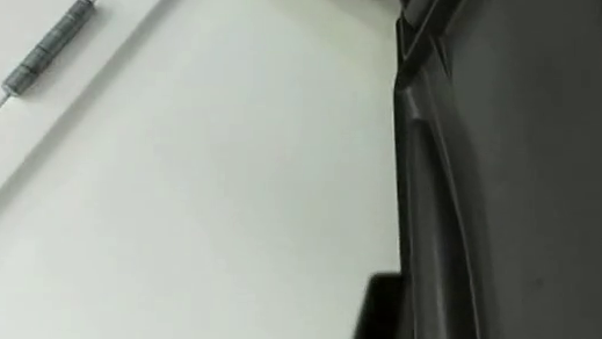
<question>I'm wondering how far the surface at (550, 88) is from the surface at (324, 305). Measure in centimeters. Return JSON.</question>
<answer>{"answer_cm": 43}</answer>
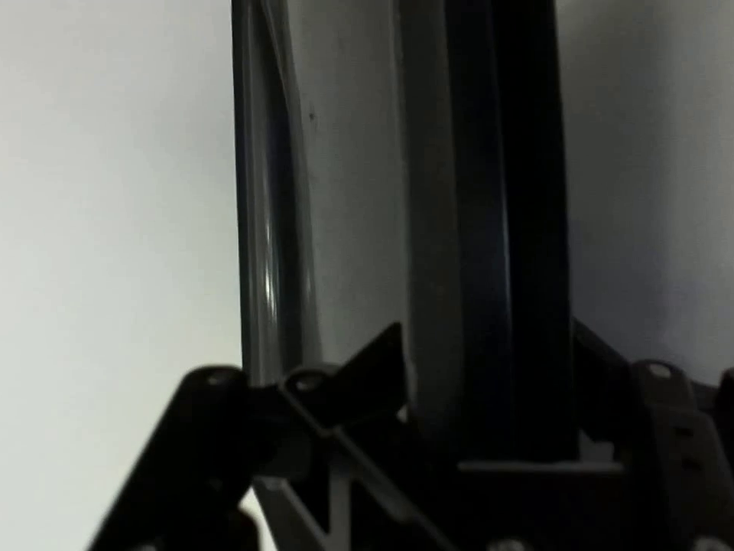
<question>I'm wondering how far the surface at (392, 330) is from the surface at (219, 60). Measure in centimeters. Return JSON.</question>
<answer>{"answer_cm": 65}</answer>
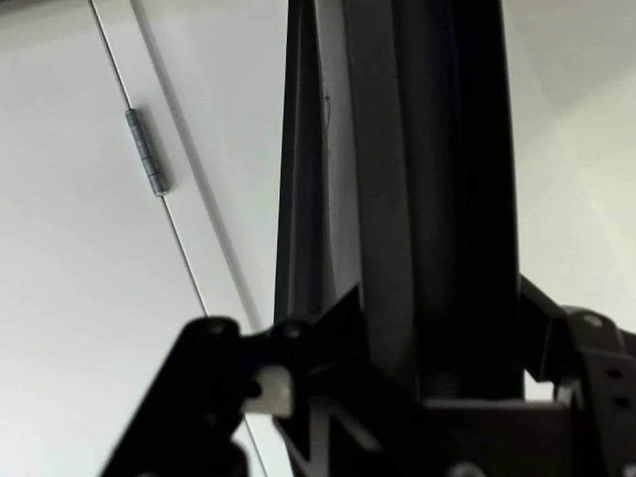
<question>I'm wondering how far the surface at (29, 220) is from the surface at (560, 223). Measure in centimeters. Return JSON.</question>
<answer>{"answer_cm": 73}</answer>
